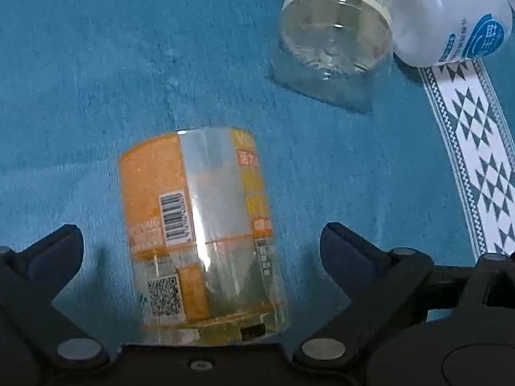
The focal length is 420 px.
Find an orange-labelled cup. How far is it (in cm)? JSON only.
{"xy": [205, 239], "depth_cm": 13.4}
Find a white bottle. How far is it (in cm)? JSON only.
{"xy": [450, 18], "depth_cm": 19.4}
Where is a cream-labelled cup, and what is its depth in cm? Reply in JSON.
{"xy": [338, 18], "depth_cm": 18.9}
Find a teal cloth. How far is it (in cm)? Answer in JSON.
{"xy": [77, 39], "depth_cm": 22.4}
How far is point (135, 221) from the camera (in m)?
0.14
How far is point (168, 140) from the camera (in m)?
0.15
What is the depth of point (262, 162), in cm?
21.0
